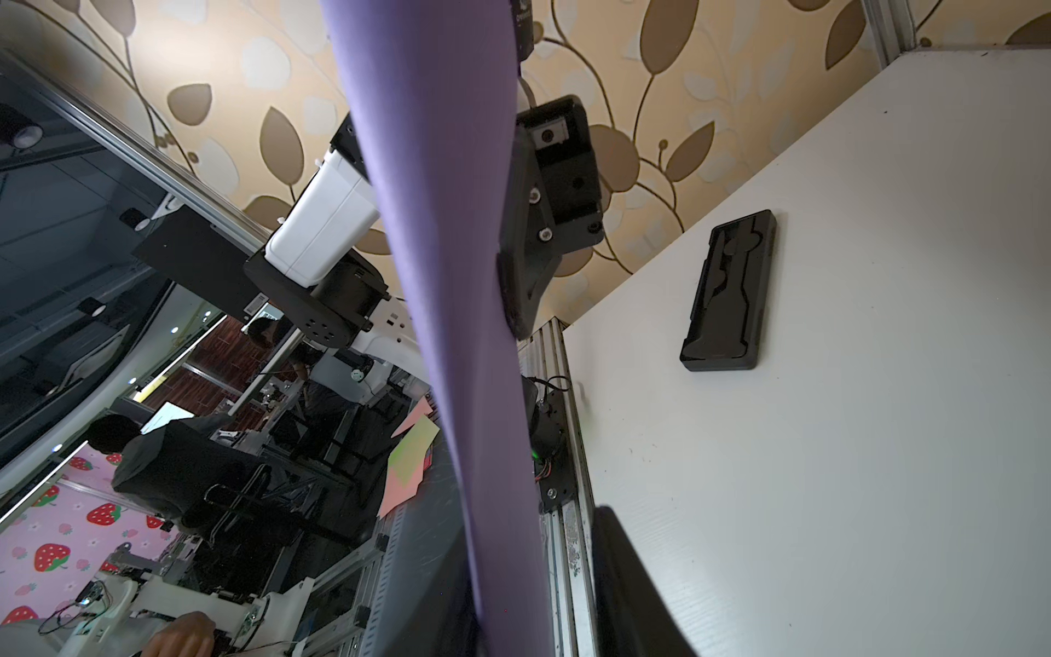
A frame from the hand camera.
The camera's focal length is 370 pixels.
Would a gripper nudging the black tray at column 720, row 345 straight to the image's closest side edge push it right or left? Answer in JSON.
=> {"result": "right"}
If a grasp were aimed at the exact centre of this view, on which side of the gripper would the black tray at column 720, row 345 be, right or left? Answer in JSON.
=> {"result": "right"}
